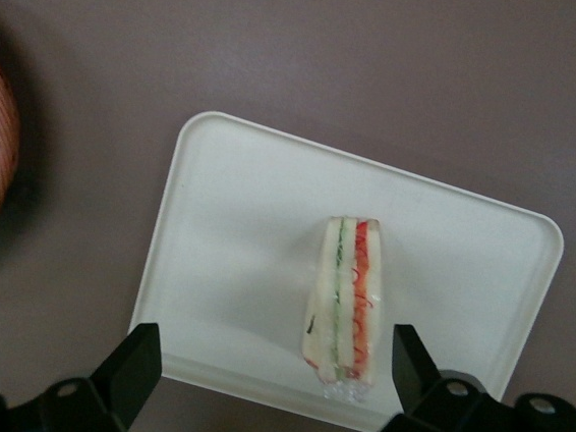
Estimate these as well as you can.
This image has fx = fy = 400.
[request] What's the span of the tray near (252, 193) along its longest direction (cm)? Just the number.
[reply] 38.4
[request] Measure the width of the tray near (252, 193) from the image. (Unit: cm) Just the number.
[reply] 26.8
